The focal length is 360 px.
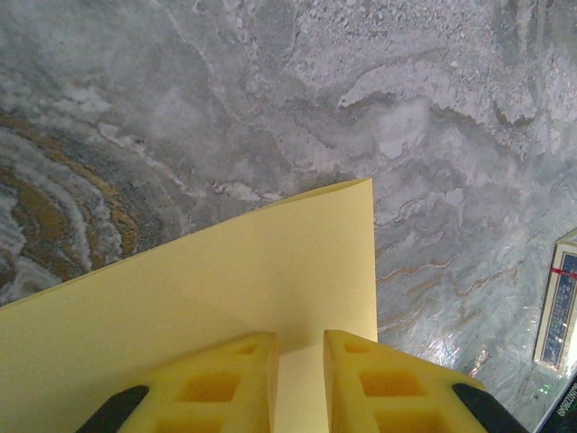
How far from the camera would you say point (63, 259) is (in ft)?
0.197

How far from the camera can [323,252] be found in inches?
3.74

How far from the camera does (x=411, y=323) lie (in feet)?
0.439

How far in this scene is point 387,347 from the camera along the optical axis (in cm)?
7.7

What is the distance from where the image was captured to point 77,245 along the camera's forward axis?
0.061 meters

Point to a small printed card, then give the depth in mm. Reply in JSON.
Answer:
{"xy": [560, 312], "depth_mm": 221}

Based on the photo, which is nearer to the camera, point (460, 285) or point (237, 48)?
point (237, 48)

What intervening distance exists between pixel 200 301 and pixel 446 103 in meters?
0.098

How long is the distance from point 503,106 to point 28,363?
0.547 feet

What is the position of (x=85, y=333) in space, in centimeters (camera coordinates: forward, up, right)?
(6.5, -2.2, -3.8)

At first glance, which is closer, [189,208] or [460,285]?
[189,208]

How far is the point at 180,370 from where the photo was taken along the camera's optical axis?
0.227 feet

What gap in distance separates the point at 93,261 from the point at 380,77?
82mm

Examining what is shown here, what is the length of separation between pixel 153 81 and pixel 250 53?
0.021m

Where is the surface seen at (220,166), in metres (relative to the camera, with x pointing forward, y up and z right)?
(0.074, 0.011, -0.015)

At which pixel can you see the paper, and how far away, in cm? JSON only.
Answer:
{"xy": [252, 271], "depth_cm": 8.3}

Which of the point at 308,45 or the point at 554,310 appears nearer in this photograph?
the point at 308,45

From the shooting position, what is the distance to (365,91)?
3.67 inches

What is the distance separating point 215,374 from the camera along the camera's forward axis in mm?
70
